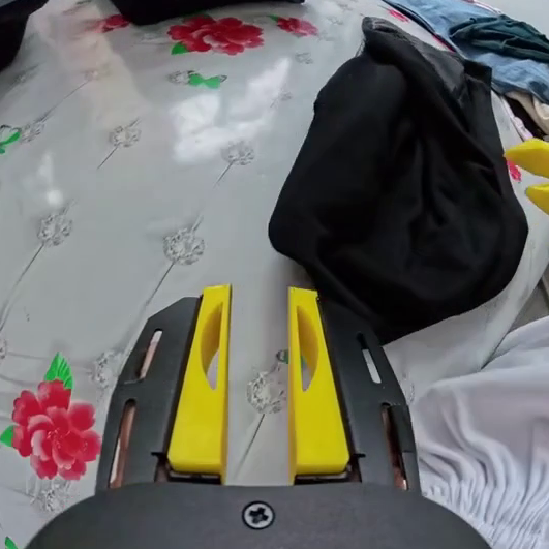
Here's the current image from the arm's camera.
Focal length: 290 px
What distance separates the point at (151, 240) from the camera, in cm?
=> Roughly 25.4 cm.
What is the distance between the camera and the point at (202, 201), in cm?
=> Roughly 28.1 cm.
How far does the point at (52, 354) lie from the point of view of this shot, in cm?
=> About 19.8 cm.
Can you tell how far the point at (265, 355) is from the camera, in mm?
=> Looks like 246 mm.
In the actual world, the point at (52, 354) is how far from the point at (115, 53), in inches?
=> I'd say 17.0 in.
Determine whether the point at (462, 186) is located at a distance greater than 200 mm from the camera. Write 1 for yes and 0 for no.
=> 1
